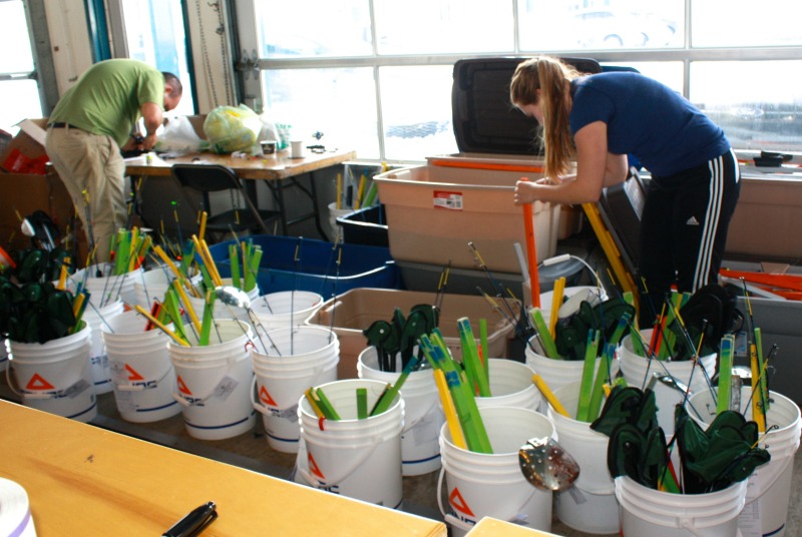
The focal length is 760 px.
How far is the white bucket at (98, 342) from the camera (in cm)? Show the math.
Endpoints: (112, 301), (98, 394)
True size ≈ 27.7 cm
Size in pixels = √((112 - 98)² + (394 - 301)²) = 94 px
Depth = focal length × true size / size in pixels = 760 × 27.7 / 94 = 224.0 cm
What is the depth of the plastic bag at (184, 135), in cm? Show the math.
Endpoints: (156, 144), (208, 143)
True size ≈ 30.5 cm
Size in pixels = √((208 - 156)² + (144 - 143)²) = 52 px
Depth = focal length × true size / size in pixels = 760 × 30.5 / 52 = 445.8 cm
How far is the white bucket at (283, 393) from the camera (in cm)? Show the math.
Endpoints: (295, 325), (295, 453)
True size ≈ 30.2 cm
Size in pixels = 453 - 325 = 128 px
Depth = focal length × true size / size in pixels = 760 × 30.2 / 128 = 179.3 cm
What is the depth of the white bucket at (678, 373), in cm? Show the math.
Endpoints: (624, 338), (695, 393)
True size ≈ 18.7 cm
Size in pixels = √((695 - 624)² + (393 - 338)²) = 90 px
Depth = focal length × true size / size in pixels = 760 × 18.7 / 90 = 157.9 cm
